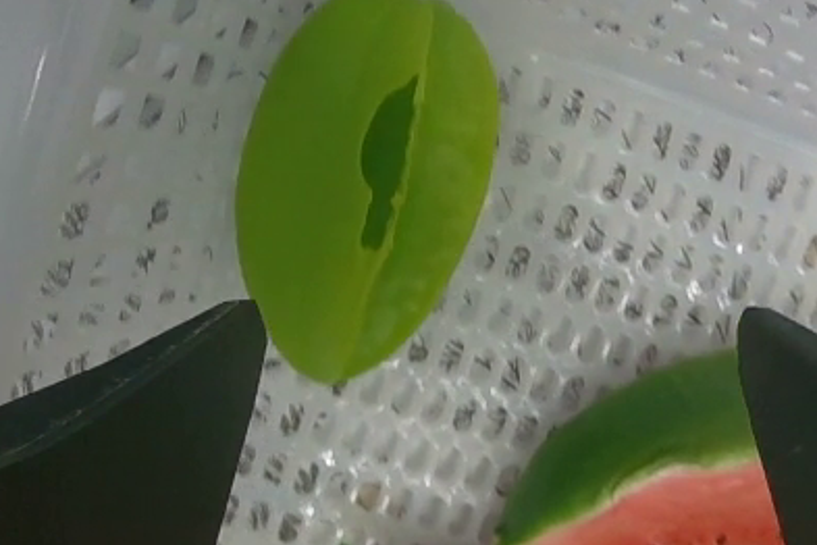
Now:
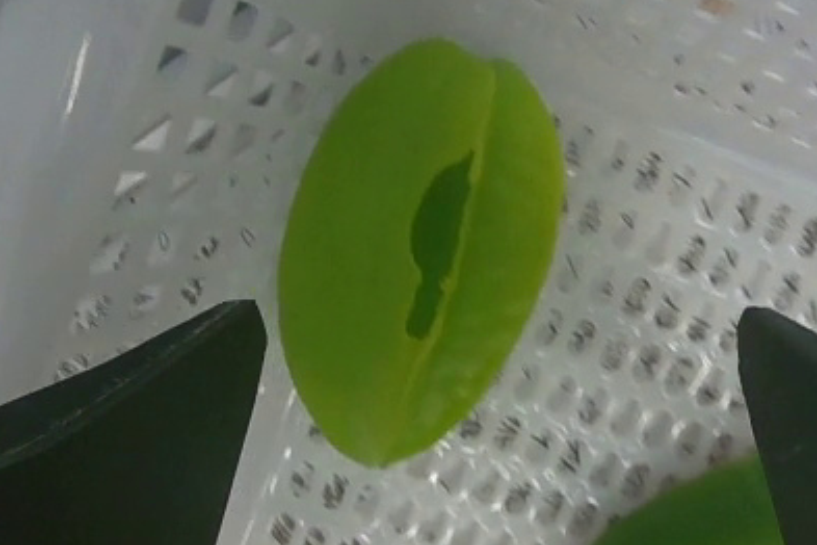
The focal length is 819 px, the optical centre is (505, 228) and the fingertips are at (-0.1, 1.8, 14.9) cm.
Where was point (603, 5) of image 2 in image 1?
out of view
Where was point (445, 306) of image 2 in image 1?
[395, 222]
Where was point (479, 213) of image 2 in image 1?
[423, 142]
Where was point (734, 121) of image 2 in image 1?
[648, 56]
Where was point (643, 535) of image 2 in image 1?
[581, 439]
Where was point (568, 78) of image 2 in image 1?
[497, 17]
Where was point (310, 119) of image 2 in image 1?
[262, 55]
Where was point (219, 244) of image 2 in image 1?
[182, 171]
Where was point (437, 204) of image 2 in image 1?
[383, 133]
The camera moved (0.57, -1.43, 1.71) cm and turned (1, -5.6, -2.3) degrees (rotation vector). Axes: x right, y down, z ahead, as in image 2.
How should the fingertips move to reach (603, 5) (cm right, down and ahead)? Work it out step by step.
In image 1: out of view, so can't triangulate
Depth by eye ≈ 16.3 cm
Right of the camera = (x - centre x) · depth / focal length = (603 - 505) · 16.3 / 819 = 2.0 cm
Down from the camera = (y - centre y) · depth / focal length = (5 - 228) · 16.3 / 819 = -4.4 cm
From the fingertips = (right, down, depth) - fingertips = (2.0, -4.4, 16.3) - (-0.1, 1.8, 14.9) = (2.1, -6.2, 1.4) cm
Between the fingers? no
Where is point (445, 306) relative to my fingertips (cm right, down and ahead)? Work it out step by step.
In image 1: (395, 222)
Lens distortion: small
Corrected for the turn = (395, 222) rotated by (-1, 5.6, 2.3) degrees = (476, 234)
Disparity in y = 234 - 306 = -72 px
Pixels from centre = 234 - 228 = 6 px
Depth = (focal length · move down - pixels from centre · move ahead) / disparity = (819 · (-1.43) - 6 · 1.71) / (-72) = (-1171.17 - 10.26) / (-72) = -1181.43 / (-72) = 16.4 cm
Right of the camera = (x - centre x) · depth / focal length = (445 - 505) · 16.4 / 819 = -1.2 cm
Down from the camera = (y - centre y) · depth / focal length = (306 - 228) · 16.4 / 819 = 1.6 cm
From the fingertips = (right, down, depth) - fingertips = (-1.2, 1.6, 16.4) - (-0.1, 1.8, 14.9) = (-1.1, -0.2, 1.5) cm
Between the fingers? maybe
